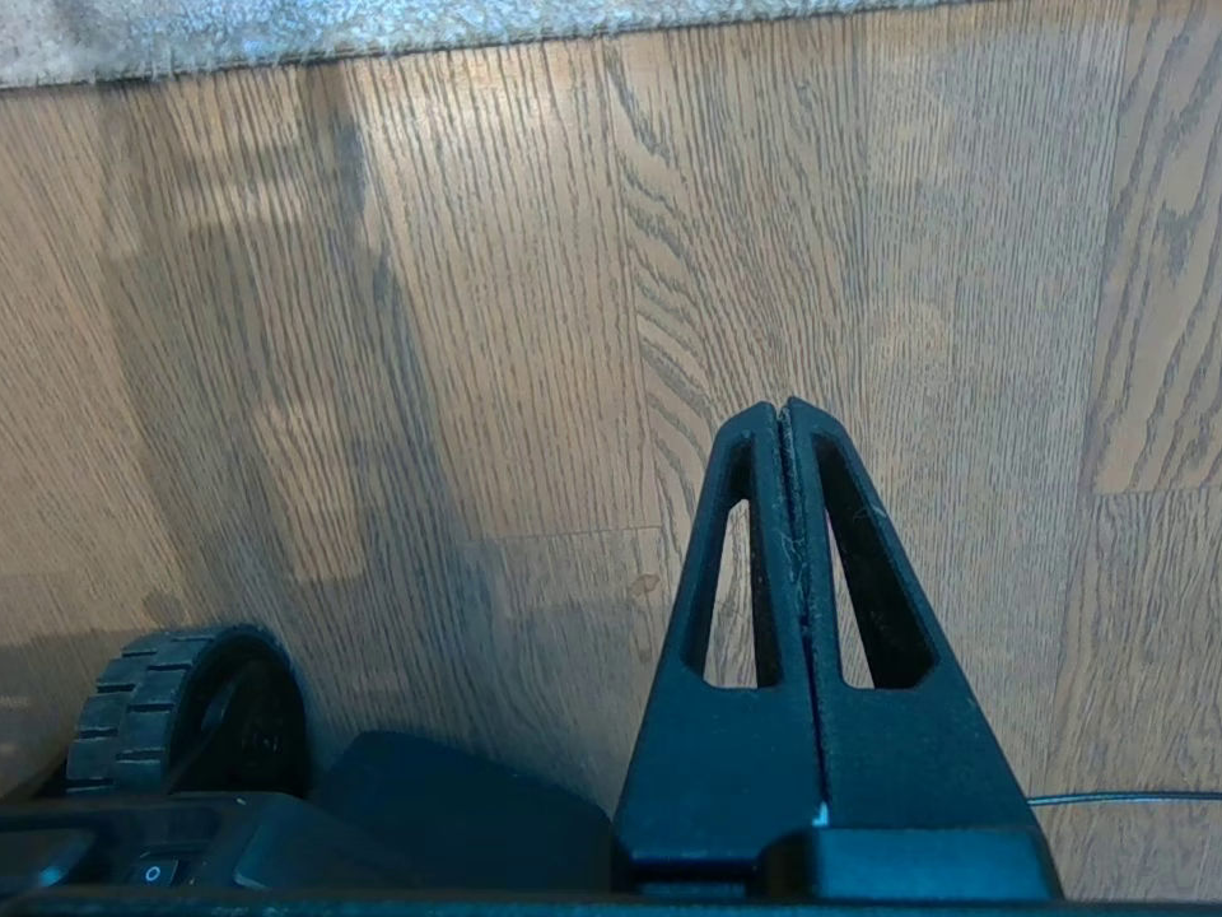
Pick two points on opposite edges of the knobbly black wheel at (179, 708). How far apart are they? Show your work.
Actual size: about 12.7 cm
Edges: (83, 708), (303, 710)
Size in pixels = sqrt((303 - 83)^2 + (710 - 708)^2) = 220 px
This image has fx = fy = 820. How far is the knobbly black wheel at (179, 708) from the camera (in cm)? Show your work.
Depth = focal length * actual size / size in pixels = 820 * 12.7 / 220 = 47.3 cm
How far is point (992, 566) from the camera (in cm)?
50.2
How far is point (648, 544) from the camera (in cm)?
50.4
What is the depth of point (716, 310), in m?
0.445
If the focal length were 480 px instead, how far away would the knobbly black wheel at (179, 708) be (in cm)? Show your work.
Depth = focal length * actual size / size in pixels = 480 * 12.7 / 220 = 27.7 cm
